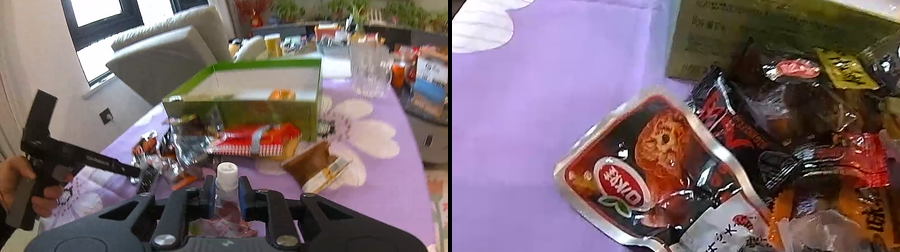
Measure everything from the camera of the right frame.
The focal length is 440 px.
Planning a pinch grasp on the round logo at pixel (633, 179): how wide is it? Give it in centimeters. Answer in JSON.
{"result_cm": 1.5}
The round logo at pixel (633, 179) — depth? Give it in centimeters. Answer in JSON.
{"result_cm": 18.5}
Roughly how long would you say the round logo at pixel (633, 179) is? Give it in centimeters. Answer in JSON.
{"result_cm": 2.7}
